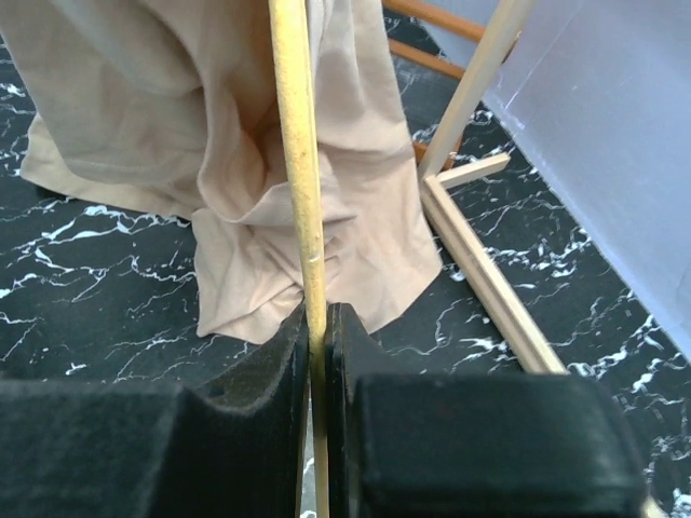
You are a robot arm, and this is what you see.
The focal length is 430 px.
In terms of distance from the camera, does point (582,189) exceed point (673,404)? yes
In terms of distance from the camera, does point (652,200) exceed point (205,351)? yes
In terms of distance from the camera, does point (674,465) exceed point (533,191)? no
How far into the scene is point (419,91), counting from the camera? approx. 594 millimetres
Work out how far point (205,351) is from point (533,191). approx. 439 millimetres
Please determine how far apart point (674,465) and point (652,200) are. approx. 276 millimetres
